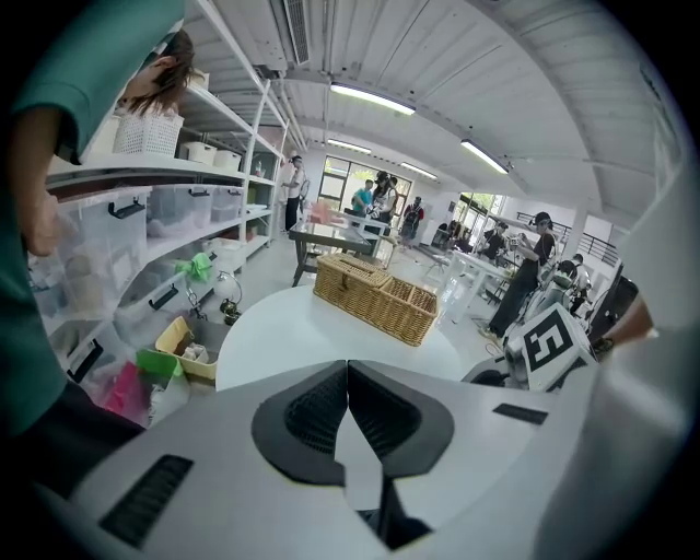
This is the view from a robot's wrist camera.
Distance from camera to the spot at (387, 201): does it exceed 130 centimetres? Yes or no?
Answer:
Yes
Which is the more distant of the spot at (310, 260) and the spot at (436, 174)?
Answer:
The spot at (436, 174)
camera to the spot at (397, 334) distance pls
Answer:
35 centimetres
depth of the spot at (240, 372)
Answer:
20 centimetres
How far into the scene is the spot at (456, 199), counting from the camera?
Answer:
441 centimetres
